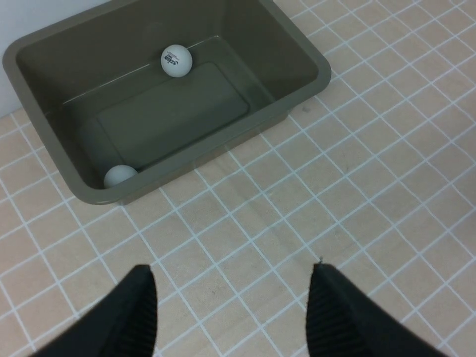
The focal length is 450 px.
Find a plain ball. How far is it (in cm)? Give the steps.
Location: (176, 61)
Opposite edges: (169, 46), (183, 75)
Size in the image = √((183 - 169)² + (75 - 46)²) = 32 px
Real size ≈ 4.0 cm
Depth = focal length × real size / size in the image = 450 × 4.0 / 32 = 56.2 cm
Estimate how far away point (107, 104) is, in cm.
56.7
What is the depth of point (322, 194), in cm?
53.5
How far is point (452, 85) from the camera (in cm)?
63.7
